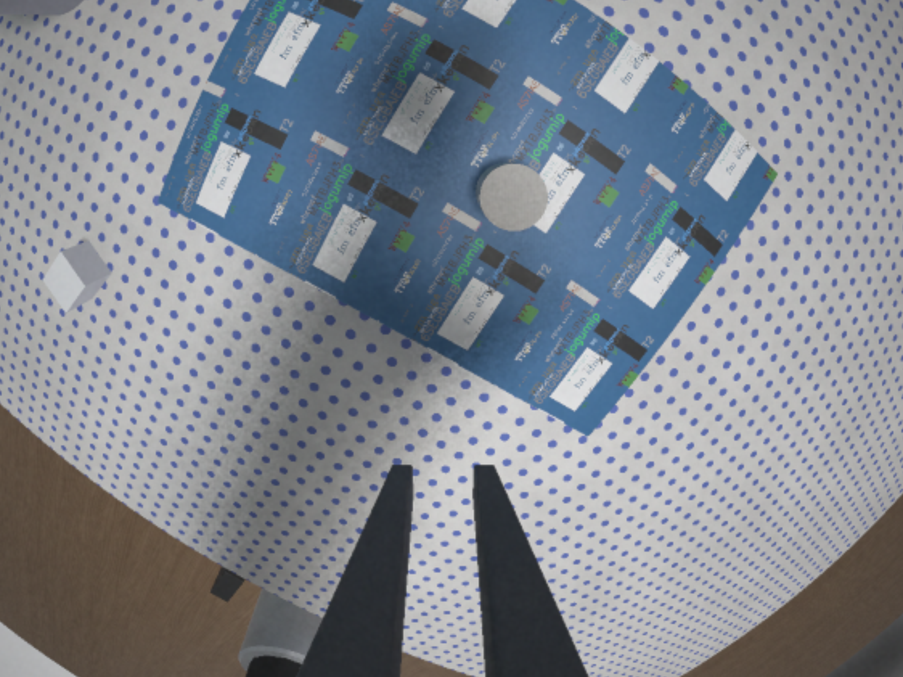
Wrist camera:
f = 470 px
what's the in-plane offset to the cap from the tool tip's line
I need it in cm. Roughly is fine. Answer: right by 2 centimetres, then up by 7 centimetres
How far forward until the jaws are level with the surface at (693, 486)? I need it in cm. Roughly is fine. Answer: ~11 centimetres
Which way and how far, on each of its three axes, should the hand travel to reach the book? I need it in cm. Roughly is fine. Answer: left by 2 centimetres, then up by 9 centimetres, then forward by 9 centimetres
Looking at the wrist camera feed, what's the up/down separation between the cube and the gripper's pointing line? I need it in cm. Roughly is fine. Answer: up by 5 centimetres
Check whether the cube lies right of the TCP. Yes or no? Answer: no
I need to center on the surface at (693, 486). Shift left or right? Answer: right
Tell me the sideways distance I'd have to cover to line up with the surface at (267, 44). I need it in cm. Roughly is fine. Answer: left by 7 centimetres
Distance from the end of the fingers to the surface at (794, 558), please. I need it in cm. Roughly is fine. Answer: ~38 centimetres
